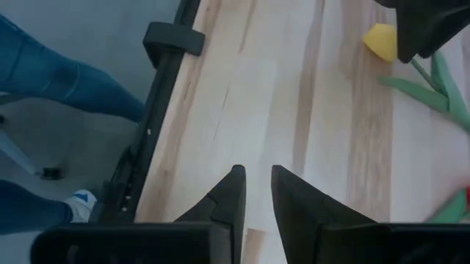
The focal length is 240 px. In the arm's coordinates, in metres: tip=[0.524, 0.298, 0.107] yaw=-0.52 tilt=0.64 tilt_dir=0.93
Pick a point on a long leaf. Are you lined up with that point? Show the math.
Long leaf: pixel (431, 98)
Where the gripper would land if lowered vertically: (235, 186)
Offset right in the picture ≈ 0.221 m
Offset up in the picture ≈ 0.098 m
Picture right, in the arm's axes = (cos(yaw), sin(yaw)) = (cos(-0.52), sin(-0.52)) = (0.868, -0.497)
Picture up, in the arm's axes = (-sin(yaw), cos(yaw)) = (0.497, 0.868)
Move = offset right · picture right + offset up · picture up = 0.221 · (0.868, -0.497) + 0.098 · (0.497, 0.868) = (0.241, -0.025) m
Target = tip + move = (0.524, 0.298) + (0.241, -0.025) = (0.765, 0.273) m
Length of the move = √(0.241² + (-0.025)²) = 0.242 m
Lined up (within 0.02 m)? 0.242 ≥ 0.02, so no
